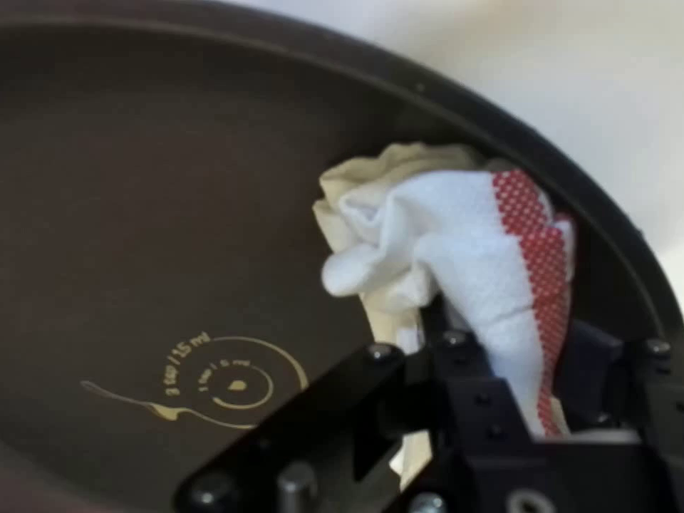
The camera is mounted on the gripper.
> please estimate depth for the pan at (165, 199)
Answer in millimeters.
Roughly 175 mm from the viewpoint.
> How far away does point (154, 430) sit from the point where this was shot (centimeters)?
The camera is 24.2 cm from point (154, 430).
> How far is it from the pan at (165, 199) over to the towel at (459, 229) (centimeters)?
I get 9.8 cm.
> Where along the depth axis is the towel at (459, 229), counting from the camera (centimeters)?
Estimated at 12.9 cm.
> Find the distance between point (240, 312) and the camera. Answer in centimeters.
20.1 cm, roughly.
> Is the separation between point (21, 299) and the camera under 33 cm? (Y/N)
Y.
